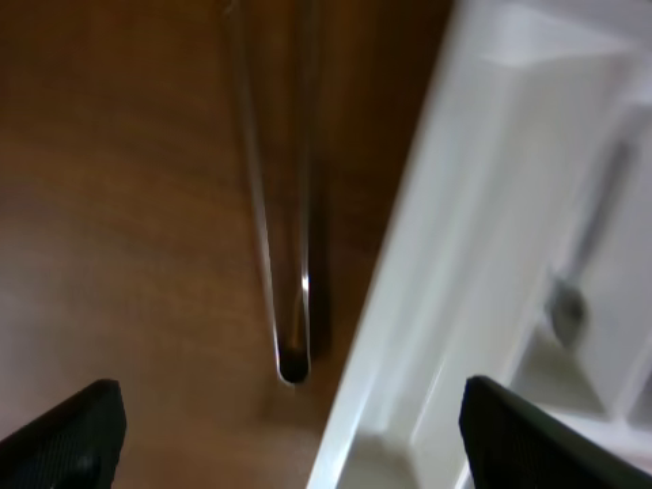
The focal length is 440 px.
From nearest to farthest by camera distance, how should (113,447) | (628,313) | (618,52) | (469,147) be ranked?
(113,447) → (618,52) → (469,147) → (628,313)

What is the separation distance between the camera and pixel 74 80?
221 millimetres

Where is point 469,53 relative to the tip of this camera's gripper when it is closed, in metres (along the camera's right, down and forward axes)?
(0.070, -0.118, 0.104)

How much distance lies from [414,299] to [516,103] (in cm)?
12.8

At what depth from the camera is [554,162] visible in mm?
255

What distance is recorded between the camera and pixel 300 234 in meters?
0.259

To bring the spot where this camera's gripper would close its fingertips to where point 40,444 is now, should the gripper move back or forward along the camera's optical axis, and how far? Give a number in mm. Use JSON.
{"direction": "back", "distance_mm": 32}

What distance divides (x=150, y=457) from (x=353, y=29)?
0.290 m

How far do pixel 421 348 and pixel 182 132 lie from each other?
197mm

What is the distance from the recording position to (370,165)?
0.836ft

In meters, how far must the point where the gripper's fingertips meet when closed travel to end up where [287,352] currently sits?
0.186

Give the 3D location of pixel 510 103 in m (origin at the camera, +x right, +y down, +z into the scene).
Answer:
(0.104, -0.080, 0.257)

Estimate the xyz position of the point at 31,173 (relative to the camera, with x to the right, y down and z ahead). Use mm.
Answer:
(-160, -39, 229)

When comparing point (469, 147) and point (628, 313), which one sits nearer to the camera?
point (469, 147)

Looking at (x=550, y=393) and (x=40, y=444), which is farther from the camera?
(x=550, y=393)

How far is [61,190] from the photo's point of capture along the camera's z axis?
0.764 ft

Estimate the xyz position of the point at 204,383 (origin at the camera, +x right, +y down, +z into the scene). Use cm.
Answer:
(-7.7, 8.8, 27.4)

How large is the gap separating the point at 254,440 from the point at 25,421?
5.74 inches

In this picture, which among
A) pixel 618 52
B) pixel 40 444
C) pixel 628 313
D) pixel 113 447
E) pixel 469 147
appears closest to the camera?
pixel 40 444

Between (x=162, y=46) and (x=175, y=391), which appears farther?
(x=175, y=391)

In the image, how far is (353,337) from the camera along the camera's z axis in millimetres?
281

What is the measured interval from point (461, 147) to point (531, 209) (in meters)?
0.054

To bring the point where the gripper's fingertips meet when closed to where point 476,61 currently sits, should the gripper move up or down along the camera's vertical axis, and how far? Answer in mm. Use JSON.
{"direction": "up", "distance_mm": 115}

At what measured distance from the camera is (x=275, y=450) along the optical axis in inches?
11.58

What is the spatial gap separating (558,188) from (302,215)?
14.2cm

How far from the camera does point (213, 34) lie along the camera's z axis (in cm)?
22.6

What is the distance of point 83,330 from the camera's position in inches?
10.02
